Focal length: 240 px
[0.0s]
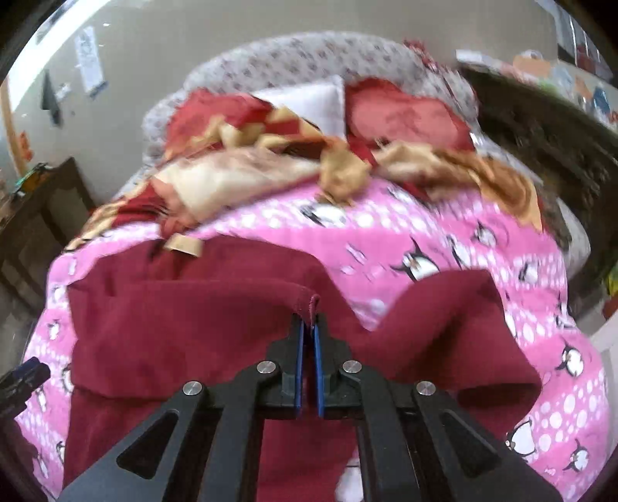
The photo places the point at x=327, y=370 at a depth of seventy-three millimetres.
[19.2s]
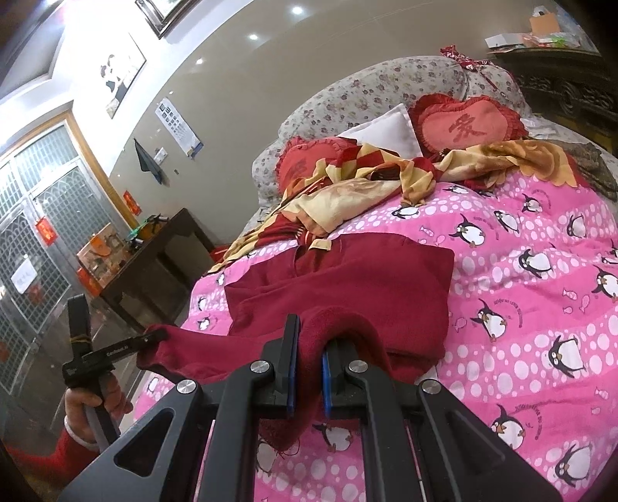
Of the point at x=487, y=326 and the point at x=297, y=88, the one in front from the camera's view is the point at x=487, y=326.
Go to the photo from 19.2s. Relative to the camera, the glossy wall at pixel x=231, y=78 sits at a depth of one thousand fifty-four millimetres.
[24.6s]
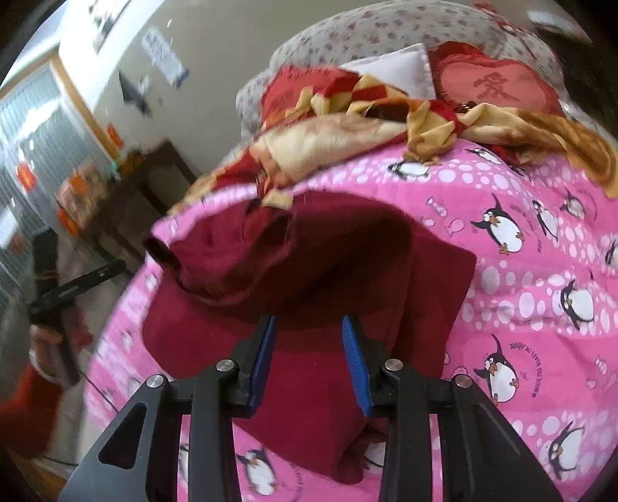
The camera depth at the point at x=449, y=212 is one hundred ninety-two millimetres.
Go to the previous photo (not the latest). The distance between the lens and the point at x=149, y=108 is one thousand two hundred thirty-four millimetres.
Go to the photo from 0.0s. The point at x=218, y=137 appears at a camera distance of four hundred two millimetres.
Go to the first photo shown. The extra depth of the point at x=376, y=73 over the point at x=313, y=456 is four hundred eighty-two millimetres.
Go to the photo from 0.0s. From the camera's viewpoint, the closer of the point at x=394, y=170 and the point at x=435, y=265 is the point at x=435, y=265.
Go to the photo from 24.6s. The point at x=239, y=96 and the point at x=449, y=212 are one thousand millimetres apart.
